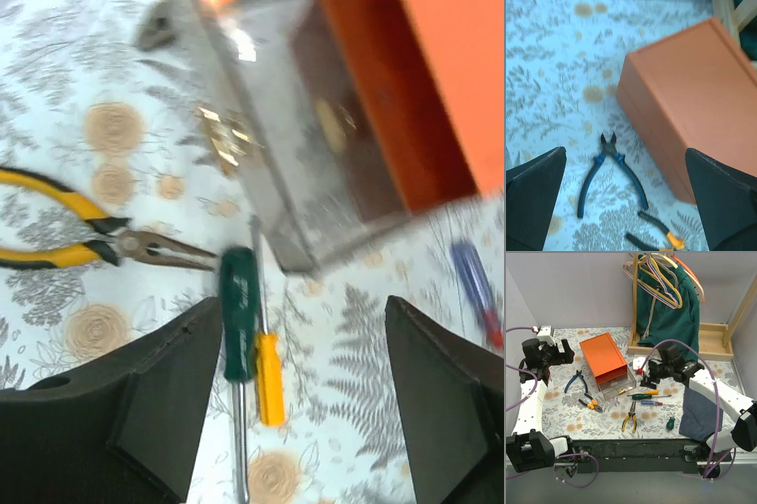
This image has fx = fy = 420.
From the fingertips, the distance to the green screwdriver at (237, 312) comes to 15.8 cm.
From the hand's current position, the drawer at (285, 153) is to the left.
